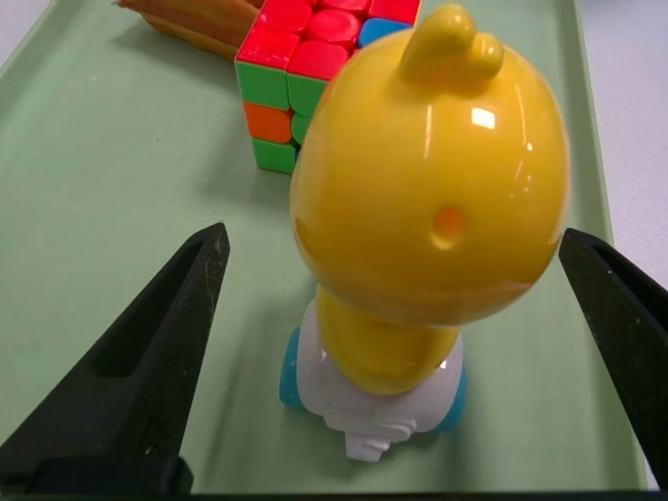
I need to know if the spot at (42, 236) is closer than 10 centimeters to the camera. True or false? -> False.
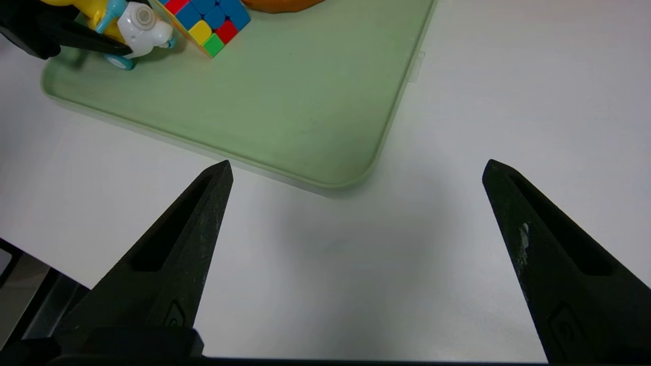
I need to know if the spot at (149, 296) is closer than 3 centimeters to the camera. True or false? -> False.
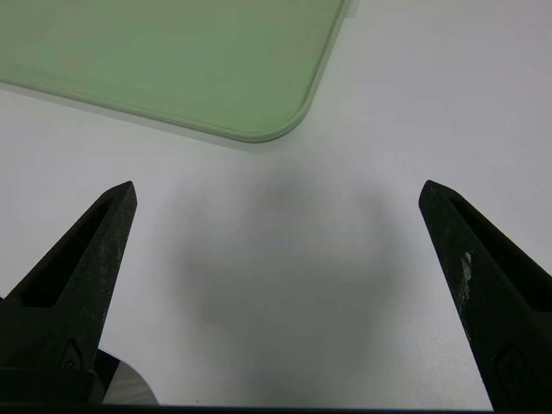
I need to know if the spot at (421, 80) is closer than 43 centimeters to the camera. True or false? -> True.
